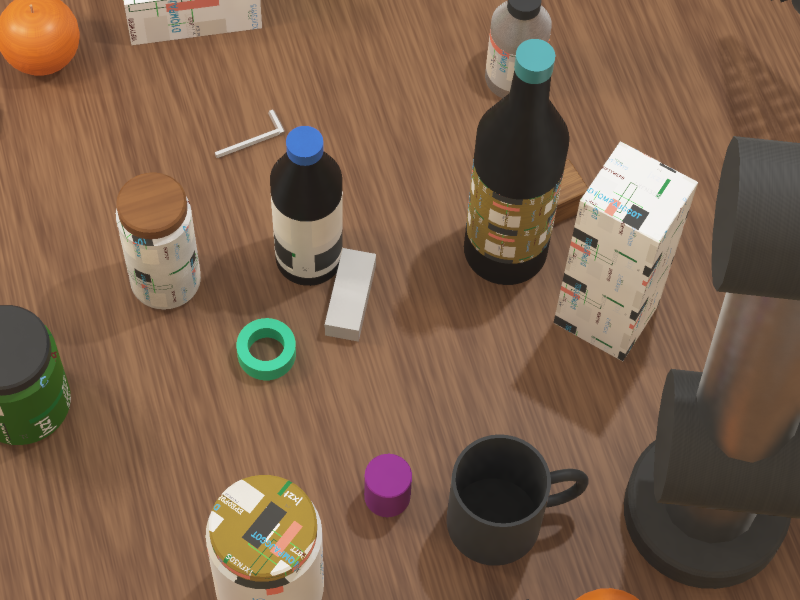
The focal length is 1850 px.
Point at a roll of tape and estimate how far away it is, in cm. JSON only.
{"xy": [258, 333], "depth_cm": 161.5}
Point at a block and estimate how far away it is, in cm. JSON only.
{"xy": [350, 294], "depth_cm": 162.3}
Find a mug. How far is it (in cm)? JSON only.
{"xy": [503, 496], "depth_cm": 155.8}
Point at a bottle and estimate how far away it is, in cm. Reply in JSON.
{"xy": [507, 37], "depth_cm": 166.9}
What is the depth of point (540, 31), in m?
1.669
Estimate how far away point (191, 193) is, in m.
1.692
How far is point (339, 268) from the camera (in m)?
1.635
